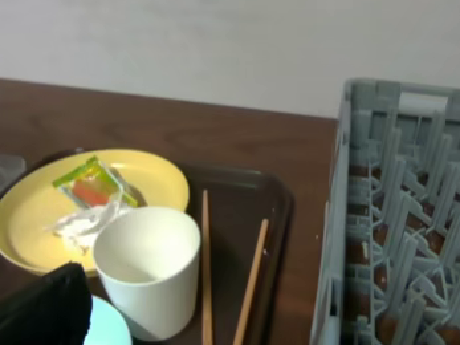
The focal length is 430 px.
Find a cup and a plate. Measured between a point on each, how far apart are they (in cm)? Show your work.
Cup: pixel (147, 243), depth ≈ 35.2 cm
Plate: pixel (33, 206), depth ≈ 44.6 cm
Difference across the image ≈ 15.2 cm
Depth difference = 44.6 - 35.2 = 9.4 cm
Total distance = √(difference across the image² + depth difference²) = √(15.2² + 9.4²) = 17.9 cm
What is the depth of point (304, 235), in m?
0.446
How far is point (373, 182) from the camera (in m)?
0.504
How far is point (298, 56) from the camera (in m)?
0.616
